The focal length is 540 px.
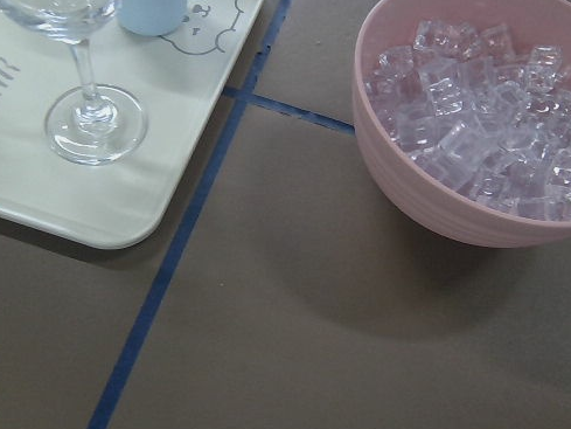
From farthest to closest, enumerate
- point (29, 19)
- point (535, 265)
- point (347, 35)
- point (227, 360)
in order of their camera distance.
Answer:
point (347, 35)
point (535, 265)
point (227, 360)
point (29, 19)

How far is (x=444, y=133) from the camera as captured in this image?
0.357 m

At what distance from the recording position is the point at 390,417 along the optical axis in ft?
1.050

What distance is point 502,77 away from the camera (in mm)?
389

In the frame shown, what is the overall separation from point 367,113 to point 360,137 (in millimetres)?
31

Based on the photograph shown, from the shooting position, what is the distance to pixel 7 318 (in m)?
0.319

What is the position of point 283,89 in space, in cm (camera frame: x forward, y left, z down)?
(43.2, 0.2, -9.9)

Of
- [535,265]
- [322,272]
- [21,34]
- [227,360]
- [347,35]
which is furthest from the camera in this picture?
[347,35]

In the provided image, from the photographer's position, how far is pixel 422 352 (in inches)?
13.46

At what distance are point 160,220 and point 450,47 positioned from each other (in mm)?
240

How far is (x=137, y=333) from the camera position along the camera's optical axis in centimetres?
32.5

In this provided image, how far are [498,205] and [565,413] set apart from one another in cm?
13.6

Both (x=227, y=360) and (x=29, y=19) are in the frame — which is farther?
(x=227, y=360)

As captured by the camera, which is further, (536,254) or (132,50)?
(132,50)

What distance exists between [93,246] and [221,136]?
0.123m

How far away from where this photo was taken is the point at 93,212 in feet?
1.175

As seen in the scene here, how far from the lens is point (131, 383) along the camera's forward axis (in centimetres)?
31.1

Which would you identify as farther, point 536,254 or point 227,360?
point 536,254

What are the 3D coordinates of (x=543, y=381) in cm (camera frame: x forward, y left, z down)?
(34.3, -16.3, 10.5)

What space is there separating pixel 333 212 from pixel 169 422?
6.81 inches

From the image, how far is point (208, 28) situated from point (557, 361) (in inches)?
14.19

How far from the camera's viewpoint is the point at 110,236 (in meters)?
0.350

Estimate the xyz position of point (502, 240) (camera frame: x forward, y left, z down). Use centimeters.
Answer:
(31.5, -12.6, 1.5)
